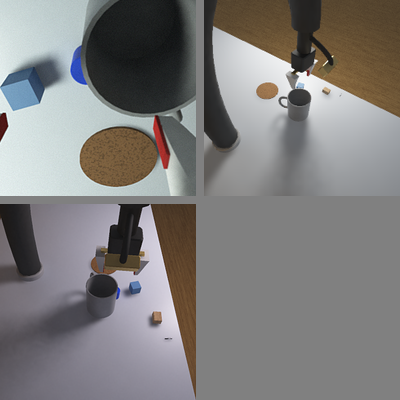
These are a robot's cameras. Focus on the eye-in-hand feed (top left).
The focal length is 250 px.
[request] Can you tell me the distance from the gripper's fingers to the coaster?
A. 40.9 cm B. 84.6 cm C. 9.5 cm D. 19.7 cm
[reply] D. 19.7 cm
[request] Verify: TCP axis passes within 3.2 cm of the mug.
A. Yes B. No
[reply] B. No
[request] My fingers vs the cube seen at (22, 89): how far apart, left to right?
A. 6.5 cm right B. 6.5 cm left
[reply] B. 6.5 cm left
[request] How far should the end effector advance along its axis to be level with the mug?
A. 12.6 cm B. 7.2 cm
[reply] A. 12.6 cm
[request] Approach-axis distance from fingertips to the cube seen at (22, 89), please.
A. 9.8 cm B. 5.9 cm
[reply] A. 9.8 cm
